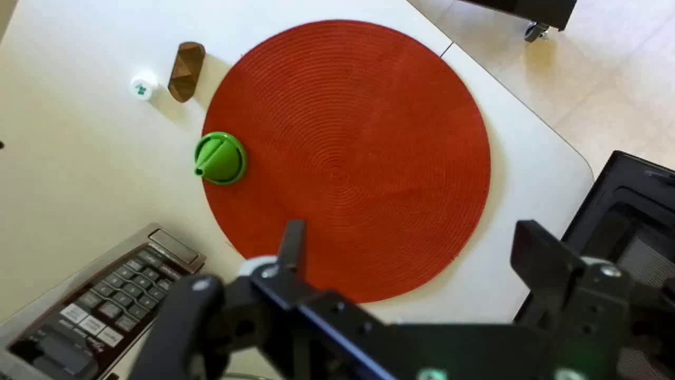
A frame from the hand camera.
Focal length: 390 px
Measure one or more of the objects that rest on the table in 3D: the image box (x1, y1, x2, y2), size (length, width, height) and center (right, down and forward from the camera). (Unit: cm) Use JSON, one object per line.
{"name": "brown wooden block", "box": [168, 42, 206, 102], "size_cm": [7.1, 2.6, 2.4], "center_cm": [-18.1, -14.4, 47.1]}
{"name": "white bottle cap", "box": [129, 72, 158, 101], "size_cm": [3.0, 3.0, 1.7], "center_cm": [-24.0, -13.0, 48.7]}

